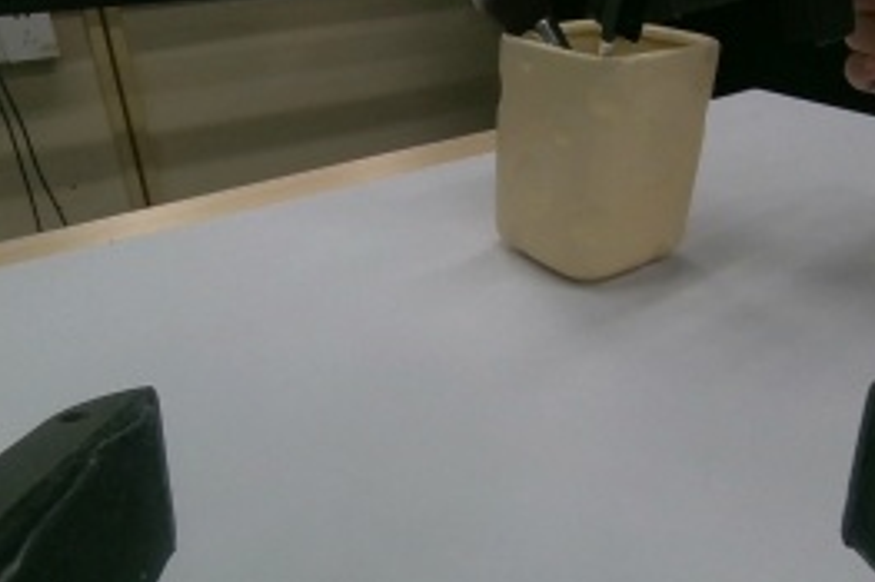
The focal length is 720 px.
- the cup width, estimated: 9.8 centimetres
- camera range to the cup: 31.5 centimetres
